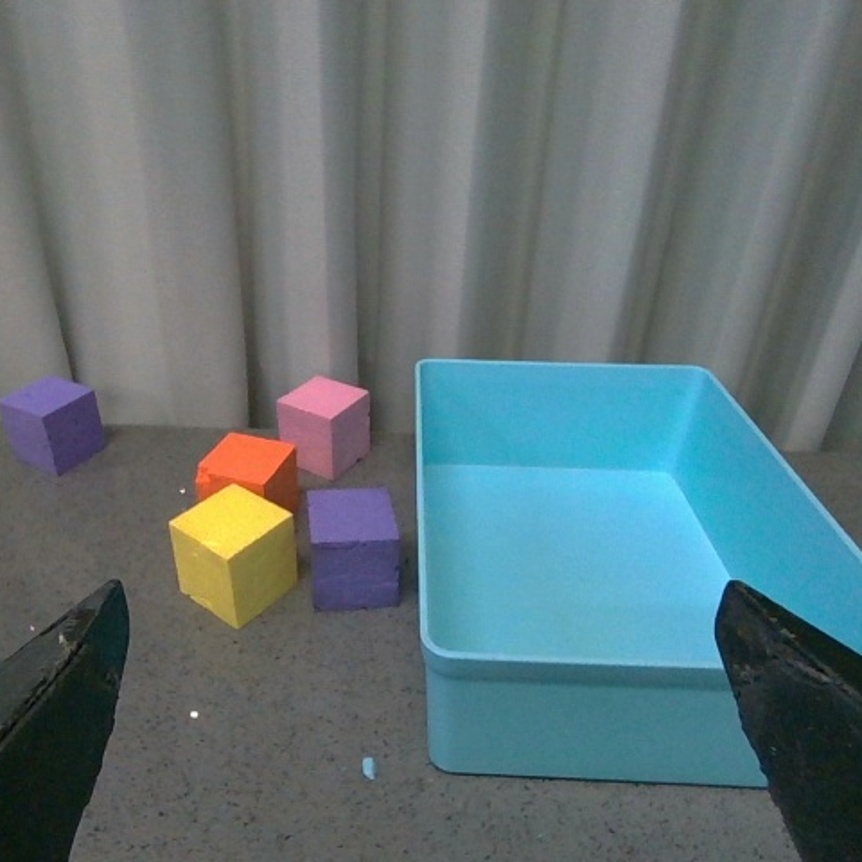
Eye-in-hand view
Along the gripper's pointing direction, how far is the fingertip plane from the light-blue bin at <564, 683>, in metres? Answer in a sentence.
The gripper's remaining advance to be level with the light-blue bin at <564, 683> is 0.153 metres.
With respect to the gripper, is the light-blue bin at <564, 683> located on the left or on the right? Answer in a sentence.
Relative to my fingers, the light-blue bin at <564, 683> is on my right.
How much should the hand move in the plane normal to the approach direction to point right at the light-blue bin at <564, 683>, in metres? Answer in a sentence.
The alignment correction needed for the light-blue bin at <564, 683> in the tool frame is 0.091 metres right and 0.192 metres down.
